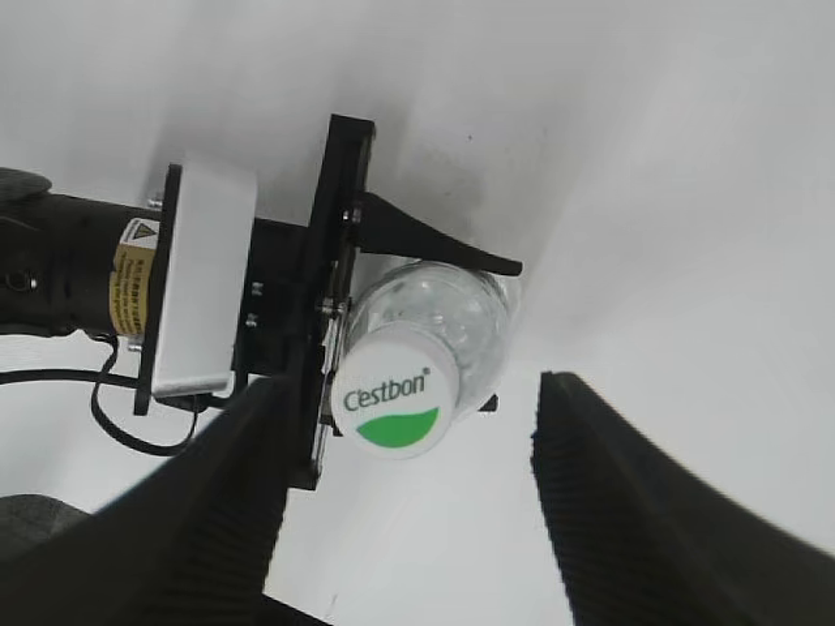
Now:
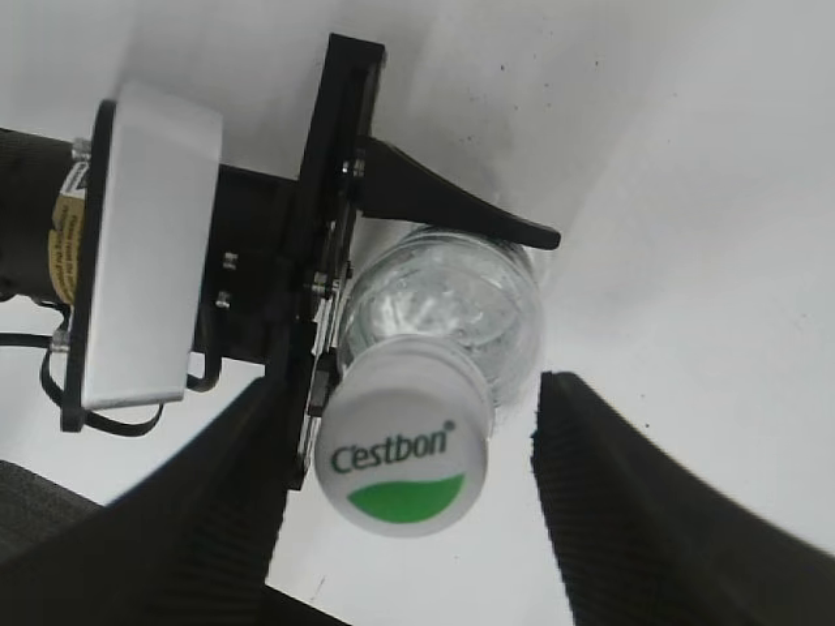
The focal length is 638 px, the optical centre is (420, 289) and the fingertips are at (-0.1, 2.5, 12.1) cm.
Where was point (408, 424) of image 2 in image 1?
[398, 371]
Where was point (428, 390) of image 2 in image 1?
[413, 346]
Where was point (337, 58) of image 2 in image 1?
[337, 132]
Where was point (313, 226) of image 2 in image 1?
[321, 262]
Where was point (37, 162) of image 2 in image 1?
[100, 219]
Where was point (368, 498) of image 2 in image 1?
[370, 429]
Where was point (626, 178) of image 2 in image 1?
[580, 221]
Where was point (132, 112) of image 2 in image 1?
[196, 168]
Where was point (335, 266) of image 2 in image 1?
[340, 294]
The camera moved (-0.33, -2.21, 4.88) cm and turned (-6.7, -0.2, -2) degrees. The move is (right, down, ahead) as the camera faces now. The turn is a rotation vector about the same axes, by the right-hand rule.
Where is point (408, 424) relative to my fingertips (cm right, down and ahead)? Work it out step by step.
In image 1: (398, 371)
Lens distortion: small
Without the rotation = (398, 371) rotated by (6.7, 0.2, 2) degrees = (399, 295)
Parallax in y = 295 - 424 = -129 px
Pixels from centre = 295 - 289 = 6 px
Depth = (focal length * move down - pixels from centre * move ahead) / parallax = (638 * (-2.21) - 6 * 4.88) / (-129) = (-1409.98 - 29.28) / (-129) = -1439.26 / (-129) = 11.2 cm
Right of the camera = (x - centre x) * depth / focal length = (408 - 420) * 11.2 / 638 = -0.2 cm
Down from the camera = (y - centre y) * depth / focal length = (424 - 289) * 11.2 / 638 = 2.4 cm
From the fingertips = (right, down, depth) - fingertips = (-0.2, 2.4, 11.2) - (-0.1, 2.5, 12.1) = (-0.1, -0.1, -0.9) cm
Between the fingers? yes
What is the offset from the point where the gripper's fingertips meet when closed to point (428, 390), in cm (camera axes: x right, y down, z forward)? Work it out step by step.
In image 1: (413, 346)
Lens distortion: small
Without the rotation = (413, 346) rotated by (6.7, 0.2, 2) degrees = (415, 271)
Parallax in y = 271 - 390 = -119 px
Pixels from centre = 271 - 289 = -18 px
Depth = (focal length * move down - pixels from centre * move ahead) / parallax = (638 * (-2.21) - (-18) * 4.88) / (-119) = (-1409.98 - (-87.84)) / (-119) = -1322.14 / (-119) = 11.1 cm
Right of the camera = (x - centre x) * depth / focal length = (428 - 420) * 11.1 / 638 = 0.1 cm
Down from the camera = (y - centre y) * depth / focal length = (390 - 289) * 11.1 / 638 = 1.8 cm
From the fingertips = (right, down, depth) - fingertips = (0.1, 1.8, 11.1) - (-0.1, 2.5, 12.1) = (0.2, -0.7, -1.0) cm
Between the fingers? maybe
